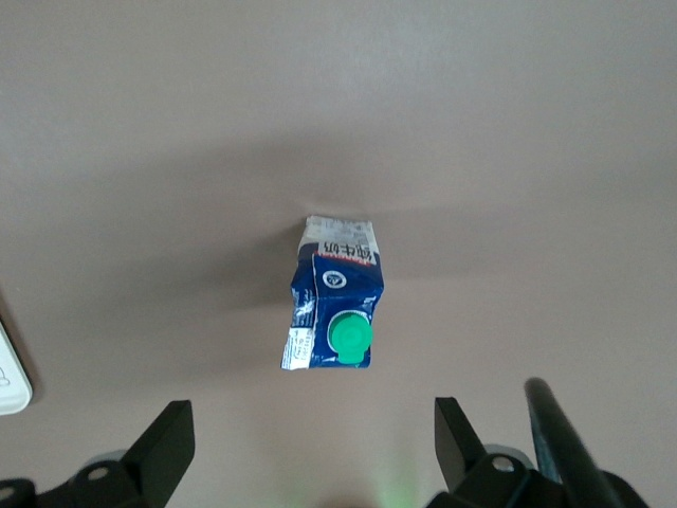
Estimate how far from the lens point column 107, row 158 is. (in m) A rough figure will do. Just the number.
0.44
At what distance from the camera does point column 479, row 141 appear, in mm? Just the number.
446
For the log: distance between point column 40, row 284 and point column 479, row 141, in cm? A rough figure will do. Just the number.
54
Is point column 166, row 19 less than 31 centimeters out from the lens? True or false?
False.
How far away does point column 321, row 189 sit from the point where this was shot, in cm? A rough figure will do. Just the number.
46
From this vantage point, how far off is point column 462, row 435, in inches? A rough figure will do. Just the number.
5
